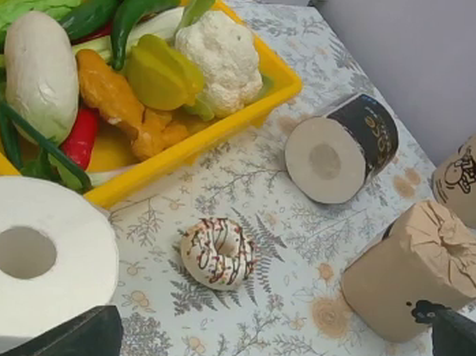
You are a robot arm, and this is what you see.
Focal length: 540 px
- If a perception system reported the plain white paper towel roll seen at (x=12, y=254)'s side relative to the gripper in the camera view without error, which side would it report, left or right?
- left
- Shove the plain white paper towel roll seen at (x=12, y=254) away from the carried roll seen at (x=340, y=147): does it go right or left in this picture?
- left
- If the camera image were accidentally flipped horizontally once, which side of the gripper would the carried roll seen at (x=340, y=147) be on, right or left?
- left
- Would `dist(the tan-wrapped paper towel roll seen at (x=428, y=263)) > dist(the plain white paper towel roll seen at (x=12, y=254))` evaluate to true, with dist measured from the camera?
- yes
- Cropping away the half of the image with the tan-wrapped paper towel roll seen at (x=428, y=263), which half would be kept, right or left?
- left
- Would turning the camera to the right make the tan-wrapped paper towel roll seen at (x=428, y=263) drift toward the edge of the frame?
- no
